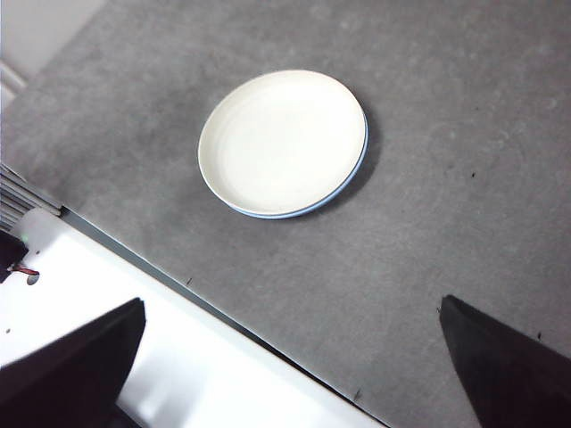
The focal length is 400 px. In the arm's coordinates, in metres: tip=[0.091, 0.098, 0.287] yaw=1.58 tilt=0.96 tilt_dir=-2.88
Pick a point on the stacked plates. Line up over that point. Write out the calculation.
Stacked plates: at (284, 144)
Going straight down, the gripper lands at: (397, 404)
Offset right in the picture ~ -0.098 m
Offset up in the picture ~ 0.293 m
Picture right, in the arm's axes = (cos(yaw), sin(yaw)) = (cos(1.58), sin(1.58)) = (-0.009, 1.000)
Picture up, in the arm's axes = (-sin(yaw), cos(yaw)) = (-1.000, -0.009)
Move = offset right * picture right + offset up * picture up = -0.098 * (-0.009, 1.000) + 0.293 * (-1.000, -0.009) = (-0.292, -0.101) m
Target = tip + move = (0.091, 0.098) + (-0.292, -0.101) = (-0.201, -0.003) m
Length of the move = sqrt((-0.292)**2 + (-0.101)**2) = 0.309 m
Lined up before moving (within 0.02 m)? 0.309 >= 0.02, so no
